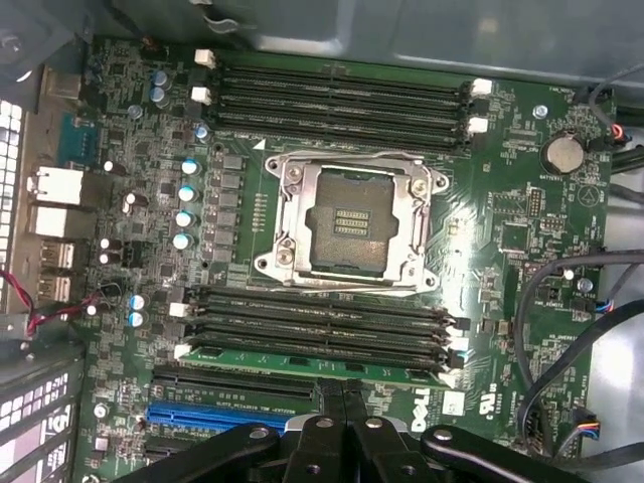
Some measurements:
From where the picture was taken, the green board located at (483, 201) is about 222 mm away.
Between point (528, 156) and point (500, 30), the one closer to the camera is point (500, 30).
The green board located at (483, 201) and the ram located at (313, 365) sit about 130 mm from each other.
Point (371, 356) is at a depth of 220 mm.
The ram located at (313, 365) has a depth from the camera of 203 mm.
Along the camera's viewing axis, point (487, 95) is 208 mm out.
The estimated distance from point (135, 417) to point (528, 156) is 267 mm.
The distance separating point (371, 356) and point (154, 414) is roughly 123 mm.
